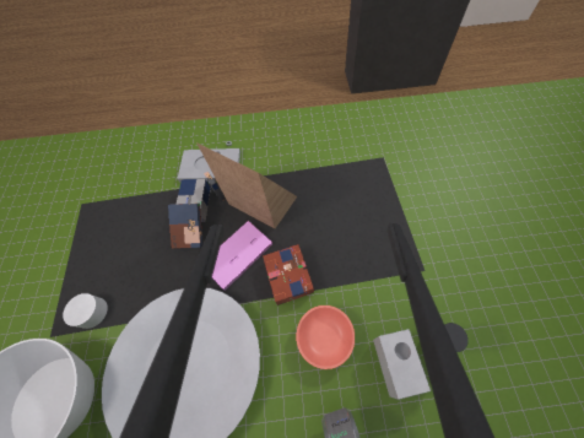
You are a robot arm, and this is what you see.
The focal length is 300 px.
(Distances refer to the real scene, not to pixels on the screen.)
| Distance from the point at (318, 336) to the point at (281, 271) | 105 millimeters |
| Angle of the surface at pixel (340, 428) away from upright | 45° |
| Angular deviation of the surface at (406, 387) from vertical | 90° |
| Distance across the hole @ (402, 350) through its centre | 20 millimeters |
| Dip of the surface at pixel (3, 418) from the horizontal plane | 72° |
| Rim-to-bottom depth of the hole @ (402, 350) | 12 millimeters |
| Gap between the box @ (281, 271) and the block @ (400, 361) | 106 millimeters |
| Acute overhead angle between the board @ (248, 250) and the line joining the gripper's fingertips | 47° |
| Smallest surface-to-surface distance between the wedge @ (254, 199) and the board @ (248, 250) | 13 millimeters |
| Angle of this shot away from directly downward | 27° |
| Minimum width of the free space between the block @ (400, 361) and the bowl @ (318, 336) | 28 millimeters |
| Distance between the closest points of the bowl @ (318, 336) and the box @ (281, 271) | 24 millimeters |
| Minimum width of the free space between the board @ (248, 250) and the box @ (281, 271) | 12 millimeters |
